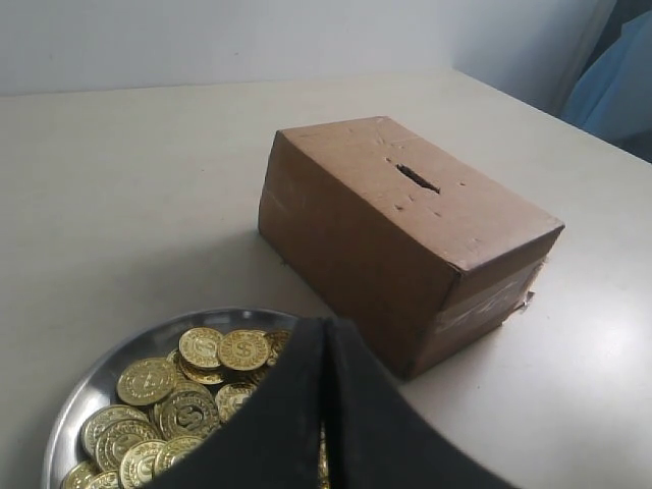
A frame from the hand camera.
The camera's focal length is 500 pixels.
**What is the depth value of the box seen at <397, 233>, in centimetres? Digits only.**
33.1

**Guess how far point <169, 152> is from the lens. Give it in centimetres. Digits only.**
58.3

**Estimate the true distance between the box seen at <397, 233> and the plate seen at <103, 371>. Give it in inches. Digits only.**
8.0

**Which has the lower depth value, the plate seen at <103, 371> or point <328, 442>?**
point <328, 442>

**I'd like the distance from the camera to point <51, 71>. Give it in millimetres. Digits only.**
636

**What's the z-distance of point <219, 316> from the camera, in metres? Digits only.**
0.366

